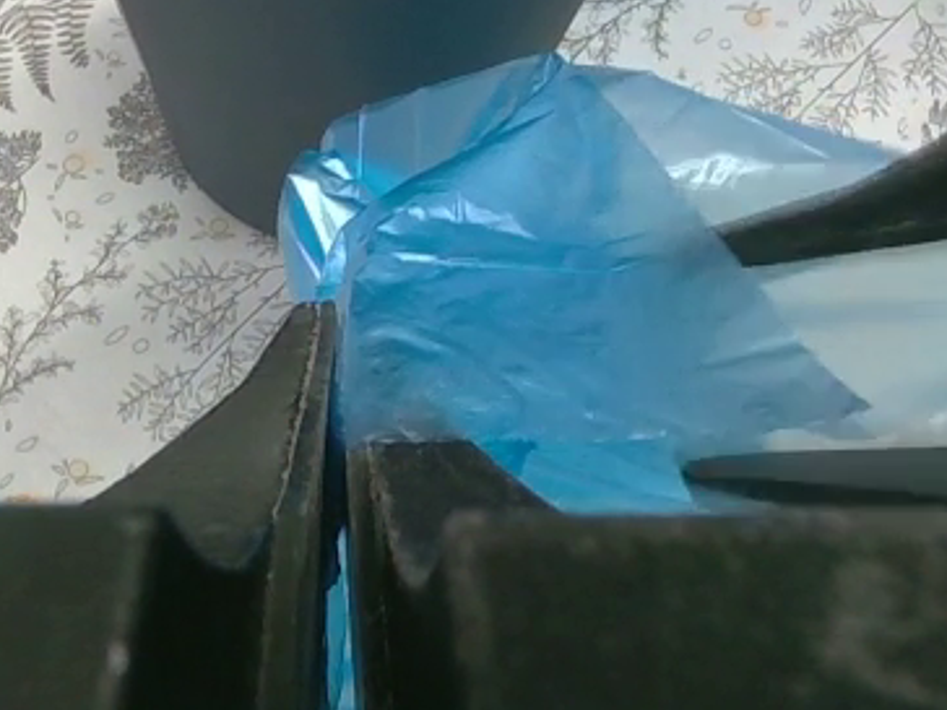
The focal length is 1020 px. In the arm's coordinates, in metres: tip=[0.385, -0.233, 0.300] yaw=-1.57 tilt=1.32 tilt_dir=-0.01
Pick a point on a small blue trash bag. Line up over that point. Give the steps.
Small blue trash bag: pixel (526, 266)
Where the gripper would land: (304, 556)
Gap right in the picture ≈ 0.026 m
Gap up in the picture ≈ 0.007 m
Picture right, in the arm's axes = (cos(yaw), sin(yaw)) = (cos(-1.57), sin(-1.57)) = (0.001, -1.000)
Picture up, in the arm's axes = (-sin(yaw), cos(yaw)) = (1.000, 0.001)
Move = gap right × picture right + gap up × picture up = 0.026 × (0.001, -1.000) + 0.007 × (1.000, 0.001) = (0.007, -0.026) m
New position = tip + move = (0.385, -0.233) + (0.007, -0.026) = (0.392, -0.259) m
Distance to move = √(0.007² + (-0.026)²) = 0.027 m
Lined up before the move (within 0.02 m)? 0.027 ≥ 0.02, so no
